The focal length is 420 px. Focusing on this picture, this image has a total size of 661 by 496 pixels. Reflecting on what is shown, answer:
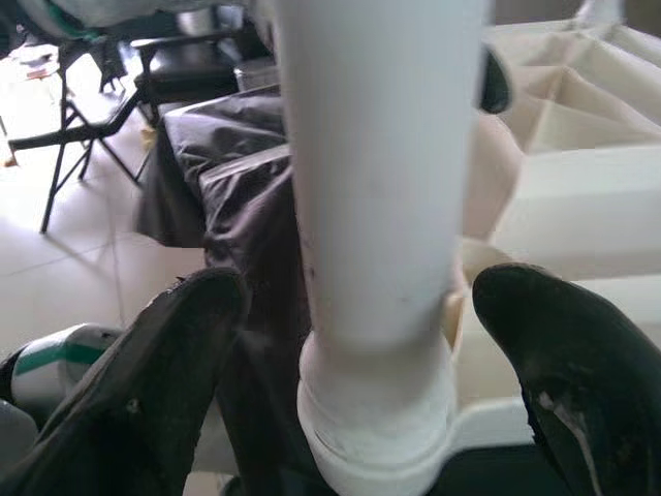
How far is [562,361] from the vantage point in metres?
0.07

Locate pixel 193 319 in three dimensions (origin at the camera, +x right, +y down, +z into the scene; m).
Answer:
(-0.026, 0.015, 0.079)

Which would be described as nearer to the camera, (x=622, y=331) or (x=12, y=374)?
(x=622, y=331)

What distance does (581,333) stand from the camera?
0.07m

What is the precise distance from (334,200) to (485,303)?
0.147ft

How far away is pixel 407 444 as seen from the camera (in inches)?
4.05

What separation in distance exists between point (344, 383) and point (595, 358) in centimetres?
5.4

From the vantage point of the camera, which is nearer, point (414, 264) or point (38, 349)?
point (414, 264)

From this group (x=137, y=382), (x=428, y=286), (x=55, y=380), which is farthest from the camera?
(x=55, y=380)

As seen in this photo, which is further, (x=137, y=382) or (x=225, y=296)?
(x=225, y=296)

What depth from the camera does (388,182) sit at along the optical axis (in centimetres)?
7.4

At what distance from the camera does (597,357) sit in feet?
0.21

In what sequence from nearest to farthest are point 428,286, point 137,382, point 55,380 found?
point 137,382 < point 428,286 < point 55,380

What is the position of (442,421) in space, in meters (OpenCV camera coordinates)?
(0.029, 0.046, 0.107)

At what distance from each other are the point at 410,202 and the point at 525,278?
31 mm

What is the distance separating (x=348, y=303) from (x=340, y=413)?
3.4cm

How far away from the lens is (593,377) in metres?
0.06

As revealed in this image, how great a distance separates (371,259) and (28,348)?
1.236ft

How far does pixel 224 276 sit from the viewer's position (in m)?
0.09

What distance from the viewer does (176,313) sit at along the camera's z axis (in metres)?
0.07

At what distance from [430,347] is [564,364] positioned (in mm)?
33

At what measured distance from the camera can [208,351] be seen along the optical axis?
0.267ft

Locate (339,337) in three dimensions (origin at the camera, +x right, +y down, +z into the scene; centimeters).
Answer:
(0.2, 2.2, 9.4)
